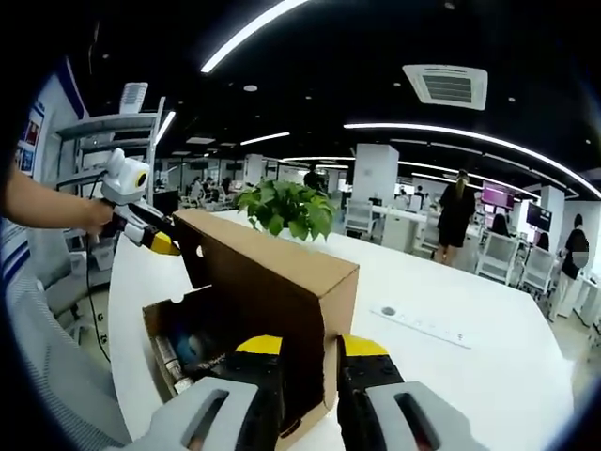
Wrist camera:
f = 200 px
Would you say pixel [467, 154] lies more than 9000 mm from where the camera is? no
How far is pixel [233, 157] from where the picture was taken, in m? That's 5.625 m.
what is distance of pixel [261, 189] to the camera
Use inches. The depth is 24.9 in.
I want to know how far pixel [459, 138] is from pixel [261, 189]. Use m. approx 5.037 m
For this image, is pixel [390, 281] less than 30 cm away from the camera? no
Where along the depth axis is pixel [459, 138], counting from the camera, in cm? About 320.8 cm from the camera.
